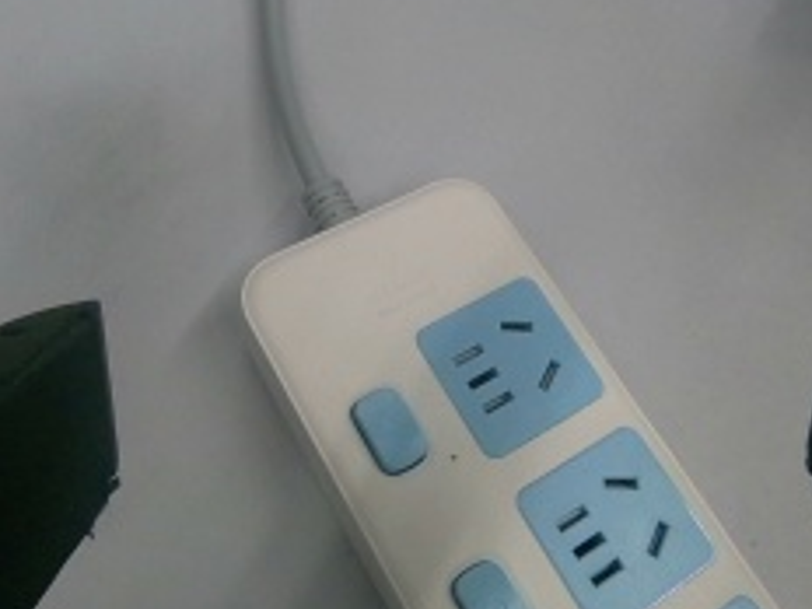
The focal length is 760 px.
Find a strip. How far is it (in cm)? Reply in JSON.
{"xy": [526, 453], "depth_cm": 16.6}
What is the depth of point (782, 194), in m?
0.241
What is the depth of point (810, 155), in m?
0.250
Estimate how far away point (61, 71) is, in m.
0.228
